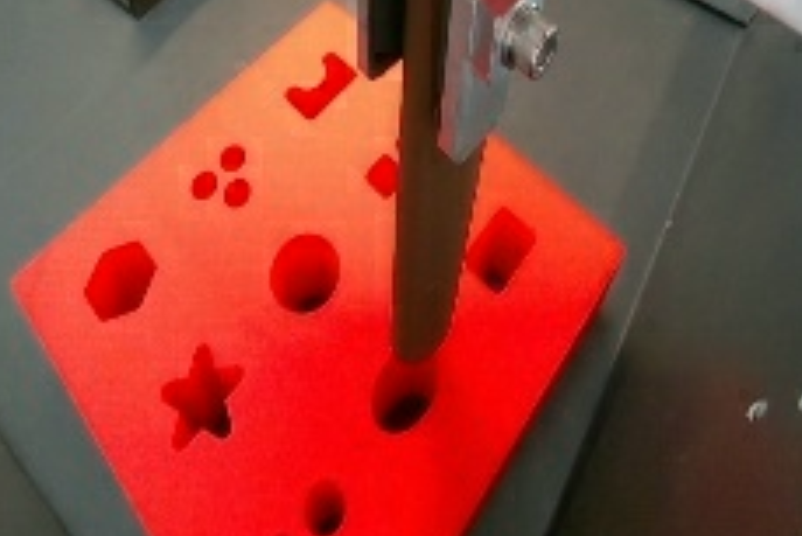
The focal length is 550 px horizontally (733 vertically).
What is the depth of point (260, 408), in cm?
25.0
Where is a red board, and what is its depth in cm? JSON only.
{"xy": [218, 320], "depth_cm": 27.0}
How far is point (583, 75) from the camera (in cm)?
41.3
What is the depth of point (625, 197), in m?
0.361
